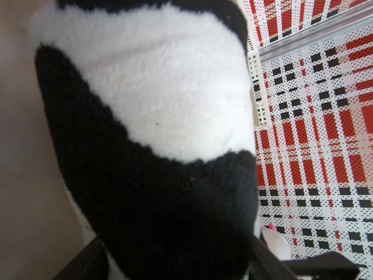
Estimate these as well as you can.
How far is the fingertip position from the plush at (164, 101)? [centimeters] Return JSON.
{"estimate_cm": 7.5}
